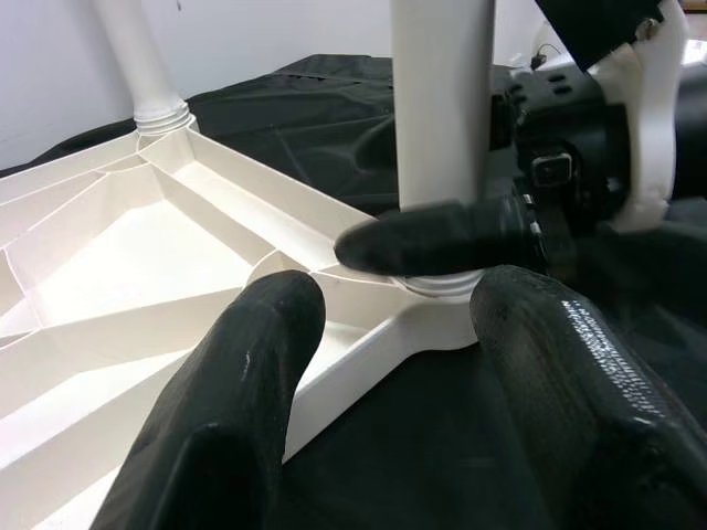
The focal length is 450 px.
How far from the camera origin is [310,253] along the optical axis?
26.1 centimetres

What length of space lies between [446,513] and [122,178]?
0.290 meters

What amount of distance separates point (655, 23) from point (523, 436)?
0.113 metres

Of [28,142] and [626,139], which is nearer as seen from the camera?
[626,139]

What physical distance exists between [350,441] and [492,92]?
0.147m

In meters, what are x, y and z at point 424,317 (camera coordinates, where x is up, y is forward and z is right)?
(-0.023, 0.187, 0.028)

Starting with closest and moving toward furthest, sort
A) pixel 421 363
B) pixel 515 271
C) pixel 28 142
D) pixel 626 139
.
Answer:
pixel 515 271 < pixel 626 139 < pixel 421 363 < pixel 28 142

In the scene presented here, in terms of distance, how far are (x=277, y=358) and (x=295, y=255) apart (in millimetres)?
193

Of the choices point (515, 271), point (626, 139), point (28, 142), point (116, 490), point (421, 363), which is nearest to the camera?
point (116, 490)

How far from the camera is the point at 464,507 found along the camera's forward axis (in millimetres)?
159

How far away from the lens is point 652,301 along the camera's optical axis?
0.710ft

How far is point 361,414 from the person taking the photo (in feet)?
0.613

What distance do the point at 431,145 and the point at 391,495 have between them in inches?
5.16

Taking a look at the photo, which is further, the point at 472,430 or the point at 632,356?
the point at 472,430

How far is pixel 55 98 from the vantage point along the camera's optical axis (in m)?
0.425

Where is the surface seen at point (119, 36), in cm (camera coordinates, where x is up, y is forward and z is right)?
(17.1, 33.9, -17.9)

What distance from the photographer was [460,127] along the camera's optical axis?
165mm

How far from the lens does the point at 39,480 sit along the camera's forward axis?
14.8 centimetres

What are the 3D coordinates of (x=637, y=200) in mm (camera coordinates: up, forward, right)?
(20, 142, 89)

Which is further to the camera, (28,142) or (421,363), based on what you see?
(28,142)

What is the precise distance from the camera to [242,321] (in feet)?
0.235

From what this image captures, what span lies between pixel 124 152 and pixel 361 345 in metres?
0.282

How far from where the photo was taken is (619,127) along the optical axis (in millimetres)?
138
